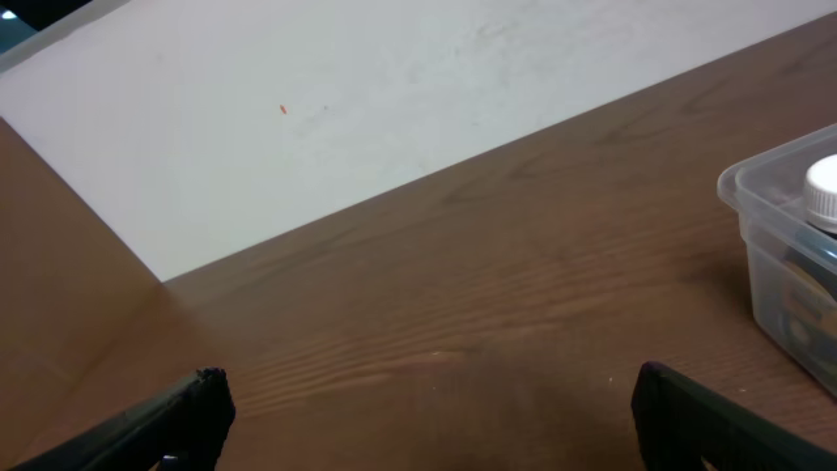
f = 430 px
Input: depth of the container at x=791, y=250
Round it. Answer in a sentence.
Output: That's 18 cm.
Input: The white cap at x=815, y=202, relative to the gripper: left side or right side? Tell me briefly.
Output: Right, that's it.
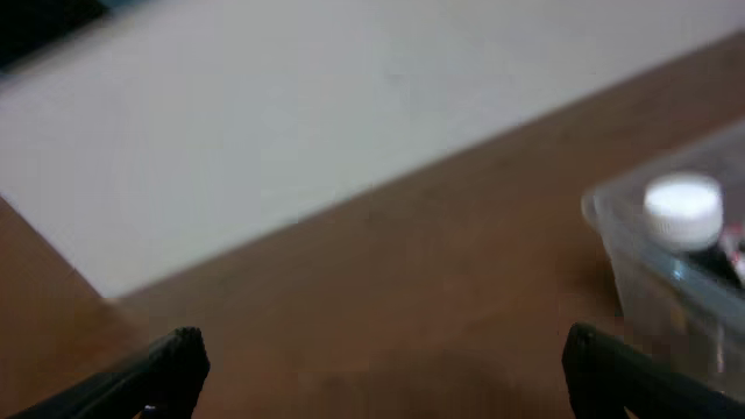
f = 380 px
Input: depth of the white cap at x=683, y=213
Round it. Answer in a sentence.
Output: That's 17 cm.
Input: The white cap at x=683, y=213, relative to the gripper: left side or right side? Tell me briefly.
Output: Right, that's it.
